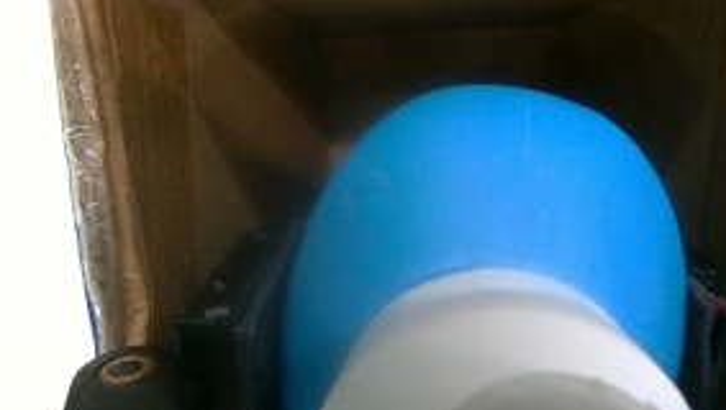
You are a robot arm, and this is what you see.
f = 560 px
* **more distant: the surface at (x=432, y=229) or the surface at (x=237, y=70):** the surface at (x=237, y=70)
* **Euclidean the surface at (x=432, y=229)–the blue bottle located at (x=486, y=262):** 0.8 cm
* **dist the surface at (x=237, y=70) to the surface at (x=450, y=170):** 7.0 cm
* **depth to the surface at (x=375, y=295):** 7.1 cm
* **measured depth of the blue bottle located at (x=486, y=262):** 6.8 cm
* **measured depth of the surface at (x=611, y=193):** 7.3 cm
